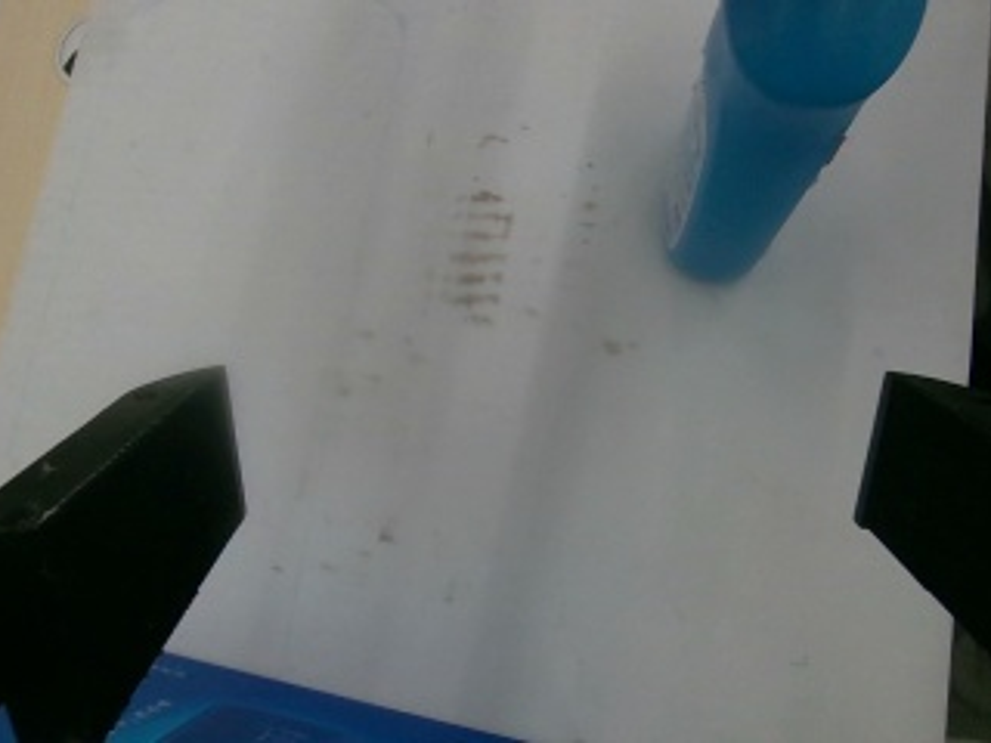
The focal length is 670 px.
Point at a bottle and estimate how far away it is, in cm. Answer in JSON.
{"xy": [766, 128], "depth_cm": 19.7}
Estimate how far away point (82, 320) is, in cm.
37.5
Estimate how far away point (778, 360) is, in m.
0.32
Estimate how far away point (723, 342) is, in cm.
32.6
